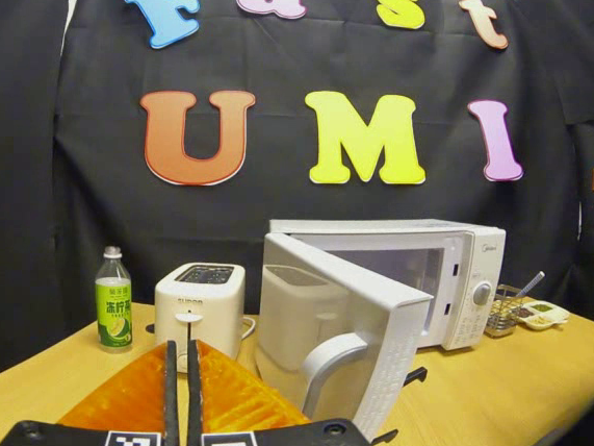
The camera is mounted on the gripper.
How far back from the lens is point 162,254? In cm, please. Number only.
78.1
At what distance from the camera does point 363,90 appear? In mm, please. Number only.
903
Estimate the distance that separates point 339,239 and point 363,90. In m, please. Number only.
0.637
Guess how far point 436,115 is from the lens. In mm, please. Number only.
928
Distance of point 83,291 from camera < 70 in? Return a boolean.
true
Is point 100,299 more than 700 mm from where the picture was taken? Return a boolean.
false
